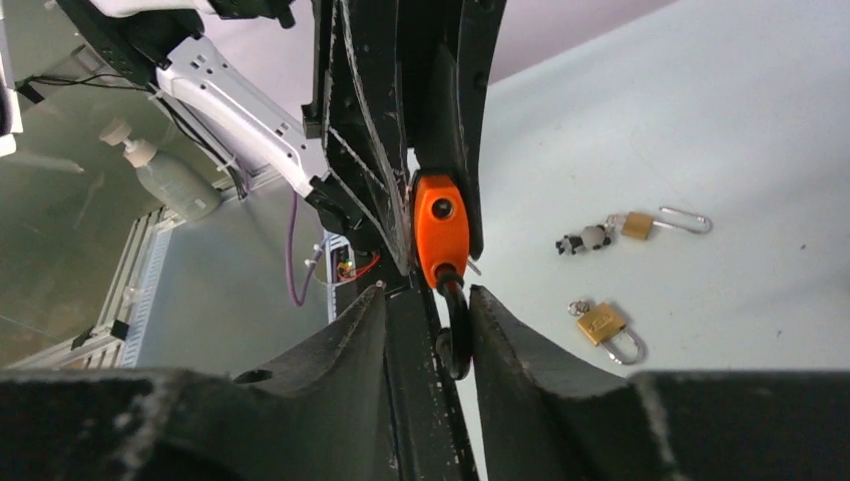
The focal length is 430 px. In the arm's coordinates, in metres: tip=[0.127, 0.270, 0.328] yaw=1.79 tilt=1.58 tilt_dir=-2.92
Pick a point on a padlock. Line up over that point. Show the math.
Padlock: pixel (600, 323)
Spot straight below the gripper: (549, 477)
Gap right in the image ≈ 0.075 m
Gap up in the image ≈ 0.129 m
Image right, in the arm's axes = (cos(yaw), sin(yaw)) = (cos(1.79), sin(1.79)) = (-0.217, 0.976)
Image up, in the arm's axes = (-sin(yaw), cos(yaw)) = (-0.976, -0.217)
Move = gap right × image right + gap up × image up = 0.075 × (-0.217, 0.976) + 0.129 × (-0.976, -0.217) = (-0.142, 0.045) m
Goal = tip + move = (0.127, 0.270) + (-0.142, 0.045) = (-0.015, 0.315) m
Distance to move = √((-0.142)² + 0.045²) = 0.149 m
Lined up before the move (within 0.02 m)? 0.149 ≥ 0.02, so no
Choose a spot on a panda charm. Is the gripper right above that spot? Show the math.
Panda charm: pixel (591, 239)
Spot straight below the gripper: (549, 477)
Gap right in the image ≈ 0.089 m
Gap up in the image ≈ 0.229 m
Image right, in the arm's axes = (cos(yaw), sin(yaw)) = (cos(1.79), sin(1.79)) = (-0.217, 0.976)
Image up, in the arm's axes = (-sin(yaw), cos(yaw)) = (-0.976, -0.217)
Move = gap right × image right + gap up × image up = 0.089 × (-0.217, 0.976) + 0.229 × (-0.976, -0.217) = (-0.243, 0.037) m
Goal = tip + move = (0.127, 0.270) + (-0.243, 0.037) = (-0.116, 0.307) m
Distance to move = √((-0.243)² + 0.037²) = 0.246 m
Lined up (within 0.02 m)? 0.246 ≥ 0.02, so no
